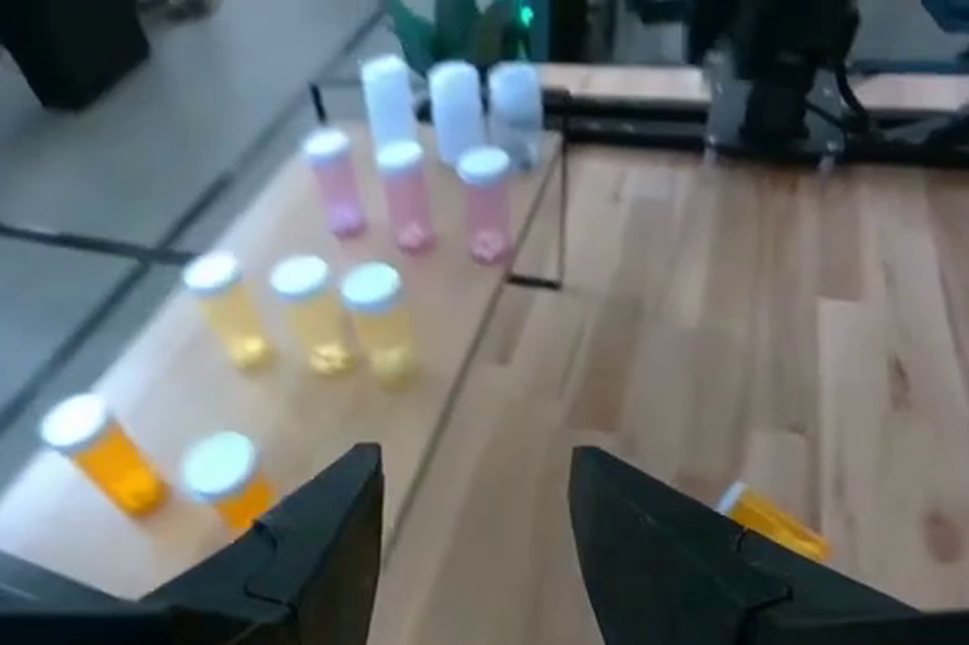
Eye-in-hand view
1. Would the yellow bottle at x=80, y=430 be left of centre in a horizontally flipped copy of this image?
no
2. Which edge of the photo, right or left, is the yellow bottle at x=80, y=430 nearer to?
left
